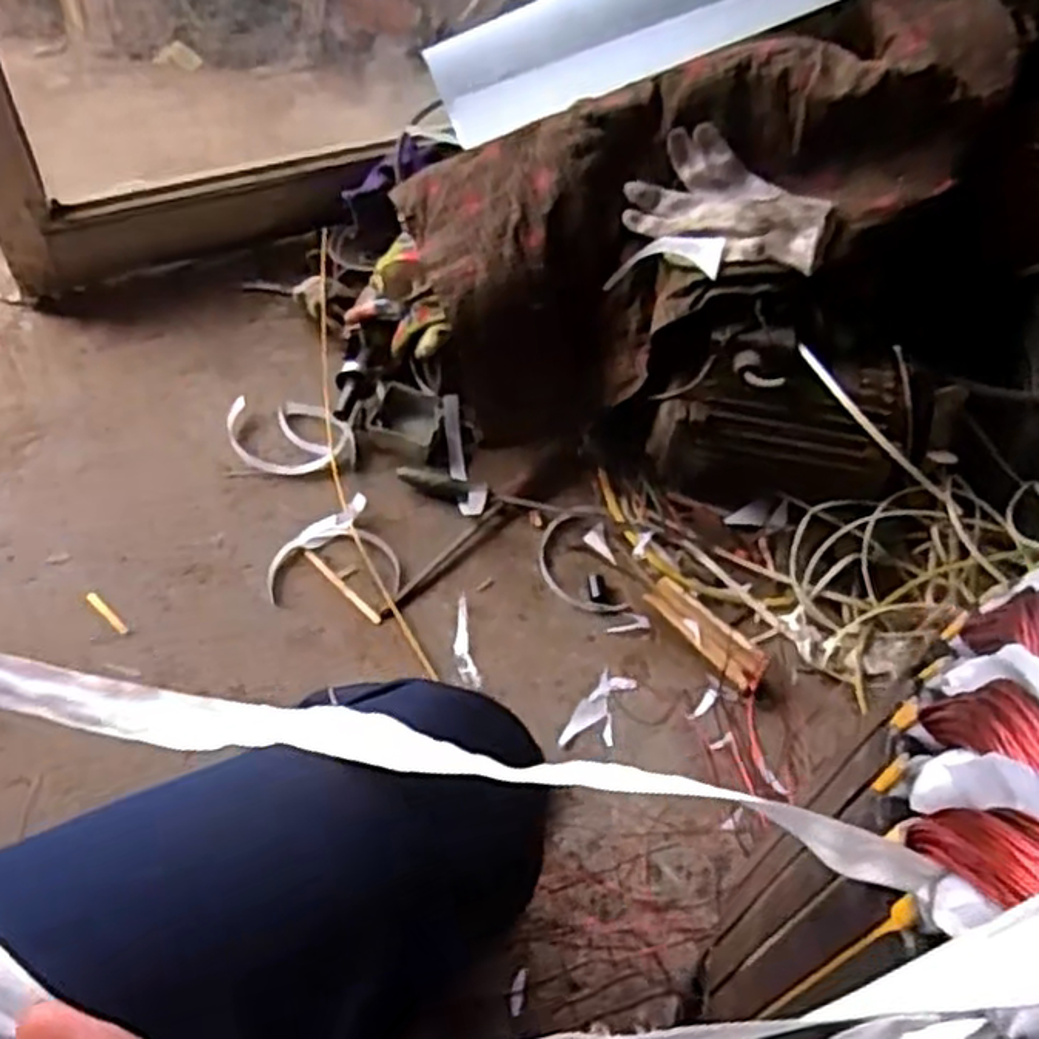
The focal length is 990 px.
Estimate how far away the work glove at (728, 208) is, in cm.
95.5
